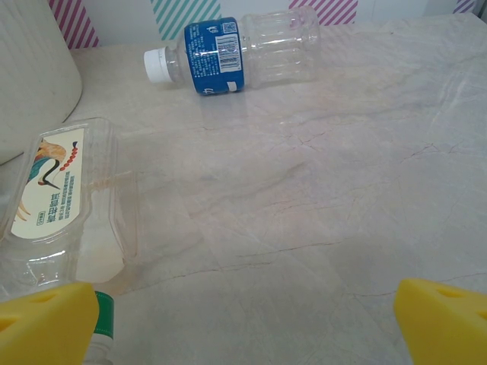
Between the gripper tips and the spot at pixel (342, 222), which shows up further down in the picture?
The gripper tips
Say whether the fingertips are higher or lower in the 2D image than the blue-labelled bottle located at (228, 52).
Lower
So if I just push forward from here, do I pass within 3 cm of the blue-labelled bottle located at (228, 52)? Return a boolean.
False
